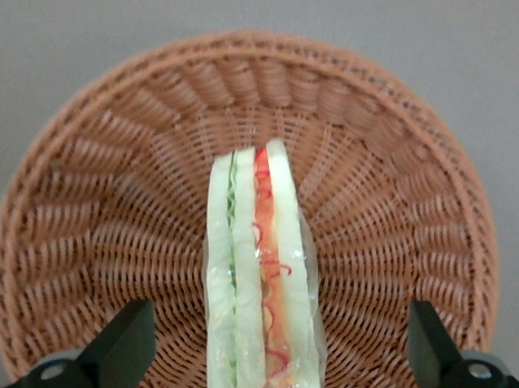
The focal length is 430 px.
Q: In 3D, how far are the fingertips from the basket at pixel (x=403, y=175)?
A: 147 mm in a straight line.
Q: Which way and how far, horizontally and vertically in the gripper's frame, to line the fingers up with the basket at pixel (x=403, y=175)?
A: Go 70 mm right and 28 mm up.
